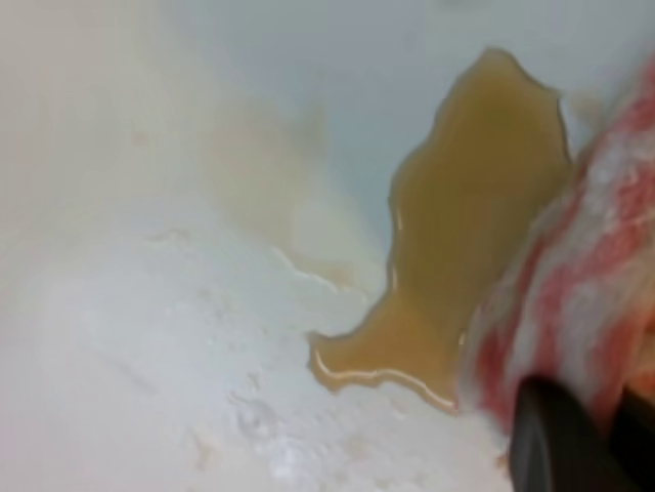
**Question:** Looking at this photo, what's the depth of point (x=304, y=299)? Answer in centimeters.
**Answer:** The camera is 17.1 cm from point (x=304, y=299).

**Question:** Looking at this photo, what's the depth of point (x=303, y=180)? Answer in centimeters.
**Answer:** The camera is 16.4 cm from point (x=303, y=180).

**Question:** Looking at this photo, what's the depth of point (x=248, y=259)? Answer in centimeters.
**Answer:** The camera is 17.5 cm from point (x=248, y=259).

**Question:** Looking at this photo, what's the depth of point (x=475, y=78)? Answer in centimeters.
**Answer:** The camera is 14.3 cm from point (x=475, y=78).

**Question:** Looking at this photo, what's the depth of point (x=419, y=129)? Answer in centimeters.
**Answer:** The camera is 15.0 cm from point (x=419, y=129).

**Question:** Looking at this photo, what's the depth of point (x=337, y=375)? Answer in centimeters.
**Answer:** The camera is 17.2 cm from point (x=337, y=375).

